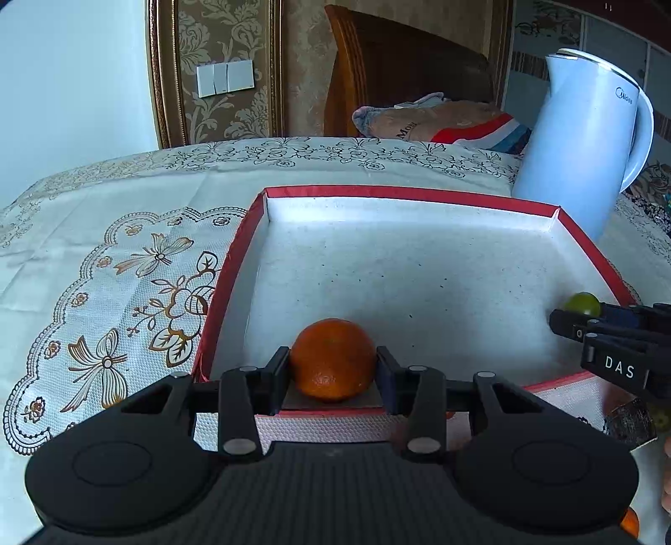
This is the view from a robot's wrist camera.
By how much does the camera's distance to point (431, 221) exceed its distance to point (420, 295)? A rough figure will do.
7 centimetres
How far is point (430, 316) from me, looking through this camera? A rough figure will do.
21 centimetres
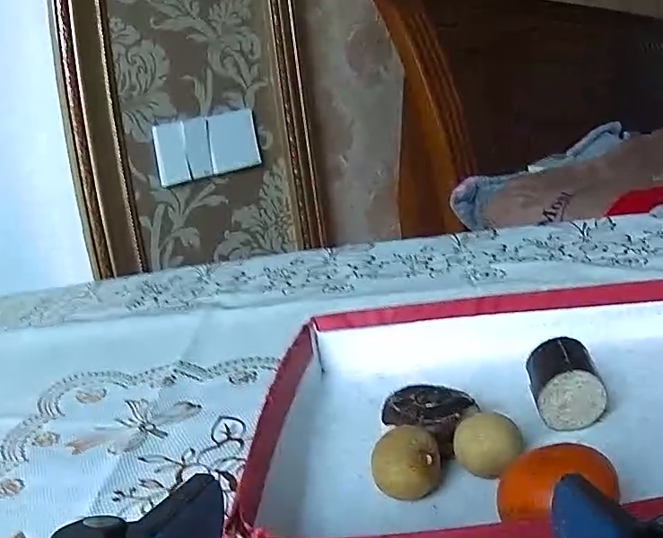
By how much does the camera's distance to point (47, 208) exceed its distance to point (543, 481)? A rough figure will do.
67 centimetres
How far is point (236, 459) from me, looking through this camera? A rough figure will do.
31 centimetres
